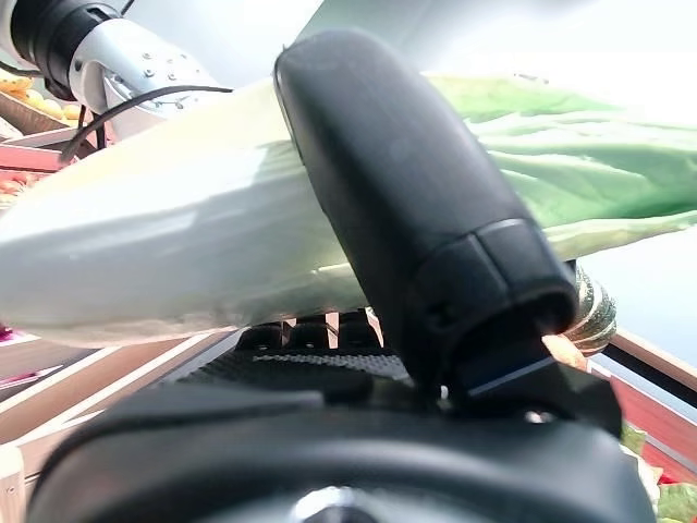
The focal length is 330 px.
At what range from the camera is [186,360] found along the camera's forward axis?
529mm

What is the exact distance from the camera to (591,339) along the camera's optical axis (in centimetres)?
50.8

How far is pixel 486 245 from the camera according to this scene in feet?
0.176

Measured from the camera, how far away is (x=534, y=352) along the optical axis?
5.7 centimetres

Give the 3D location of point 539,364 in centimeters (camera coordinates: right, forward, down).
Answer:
(3.4, 5.6, 1.9)

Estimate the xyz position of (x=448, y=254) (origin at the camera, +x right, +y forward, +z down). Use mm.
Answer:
(18, 55, 0)

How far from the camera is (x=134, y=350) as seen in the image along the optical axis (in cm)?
49.9

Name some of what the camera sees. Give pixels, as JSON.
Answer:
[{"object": "pale stem", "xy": [163, 252]}]

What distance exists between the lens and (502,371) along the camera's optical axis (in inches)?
2.23

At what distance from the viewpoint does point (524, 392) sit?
5.6 cm

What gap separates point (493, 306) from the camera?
0.168 feet
